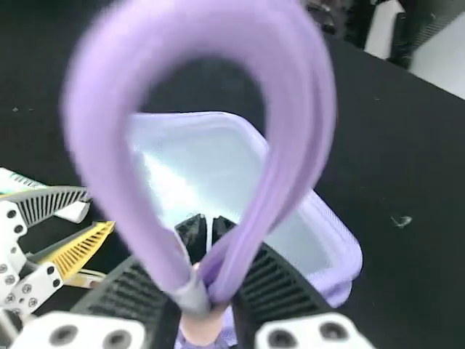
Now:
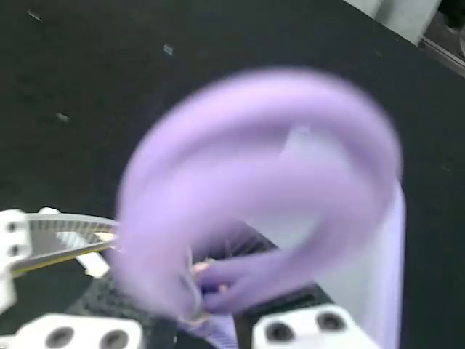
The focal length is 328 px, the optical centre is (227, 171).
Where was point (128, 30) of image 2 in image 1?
out of view
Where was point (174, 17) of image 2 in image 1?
out of view
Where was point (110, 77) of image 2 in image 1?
out of view
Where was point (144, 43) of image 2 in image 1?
out of view
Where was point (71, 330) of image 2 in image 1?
on the gripper
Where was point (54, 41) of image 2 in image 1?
out of view
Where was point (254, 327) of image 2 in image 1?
on the gripper
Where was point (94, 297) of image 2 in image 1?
on the gripper
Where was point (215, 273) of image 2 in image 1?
moved
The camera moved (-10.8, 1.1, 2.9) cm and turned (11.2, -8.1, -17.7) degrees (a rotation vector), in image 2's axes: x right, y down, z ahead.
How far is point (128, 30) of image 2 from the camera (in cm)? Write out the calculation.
Match in image 1: out of view, so can't triangulate
Estimated depth ≈ 35.0 cm
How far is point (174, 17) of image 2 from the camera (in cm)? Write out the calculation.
Match in image 1: out of view, so can't triangulate
Estimated depth ≈ 36.1 cm
